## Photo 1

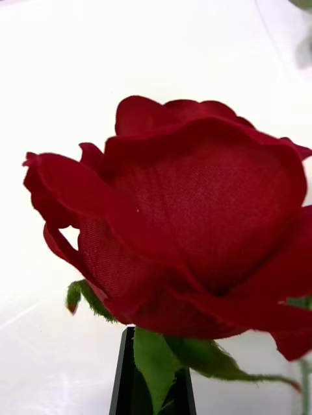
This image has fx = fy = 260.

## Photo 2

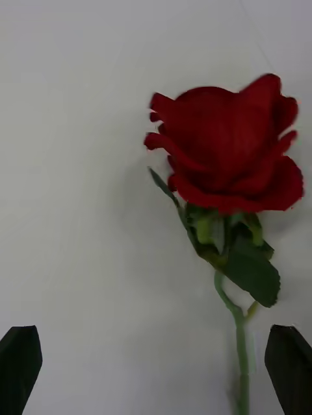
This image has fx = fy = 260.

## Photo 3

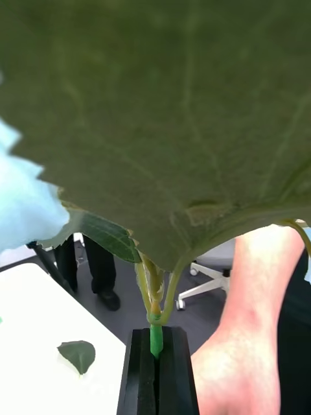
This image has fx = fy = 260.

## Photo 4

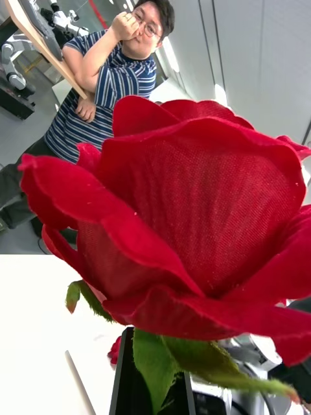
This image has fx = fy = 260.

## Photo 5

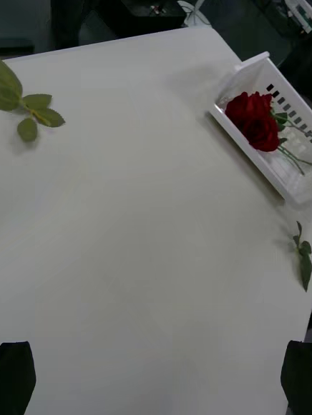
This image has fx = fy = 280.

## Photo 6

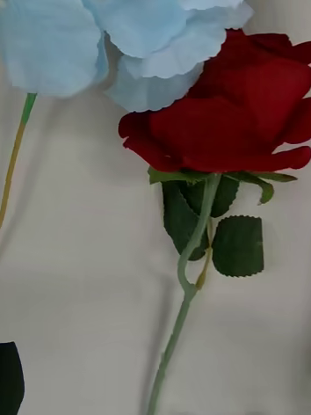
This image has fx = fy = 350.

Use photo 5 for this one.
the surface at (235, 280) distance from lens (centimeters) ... 51
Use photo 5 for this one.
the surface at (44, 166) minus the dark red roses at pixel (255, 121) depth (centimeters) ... -26
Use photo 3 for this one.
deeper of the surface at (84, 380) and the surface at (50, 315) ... surface at (50, 315)
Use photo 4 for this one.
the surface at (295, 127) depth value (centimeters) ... 336
